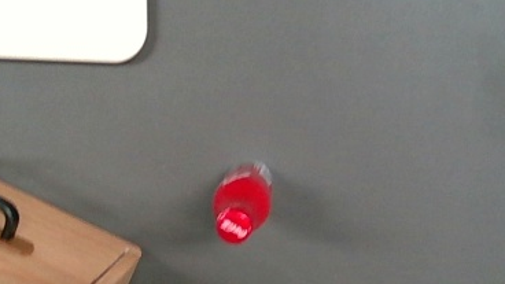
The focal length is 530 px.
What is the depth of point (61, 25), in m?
0.538
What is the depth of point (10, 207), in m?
0.451
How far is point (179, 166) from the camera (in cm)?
57.5
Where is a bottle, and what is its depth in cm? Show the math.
Pixel: (243, 194)
Edge pixels: (213, 203), (271, 203)
Size in the image = 271 − 213 = 58 px
Actual size ≈ 5.3 cm
Distance = focal length × actual size / size in the image = 530 × 5.3 / 58 = 48.4 cm
